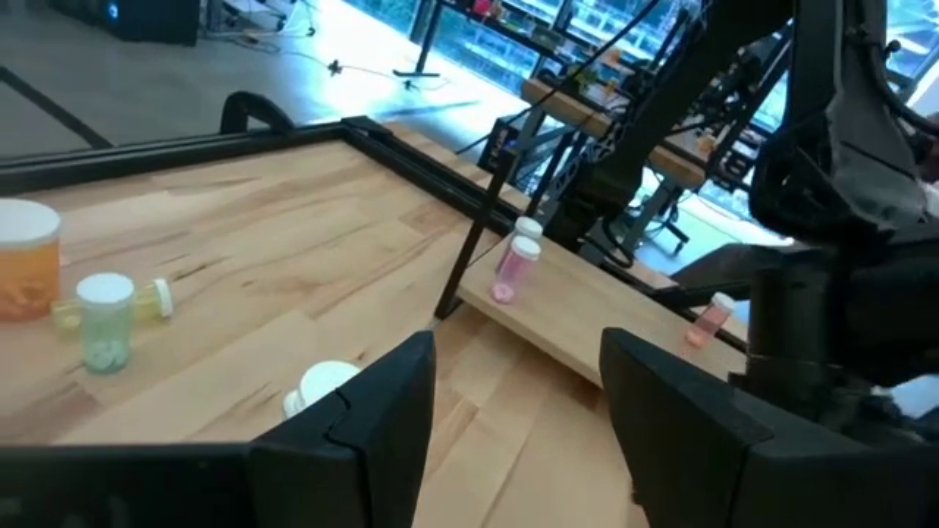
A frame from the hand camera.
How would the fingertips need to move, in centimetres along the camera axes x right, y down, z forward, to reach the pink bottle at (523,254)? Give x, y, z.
[3.2, -3.1, 30.8]
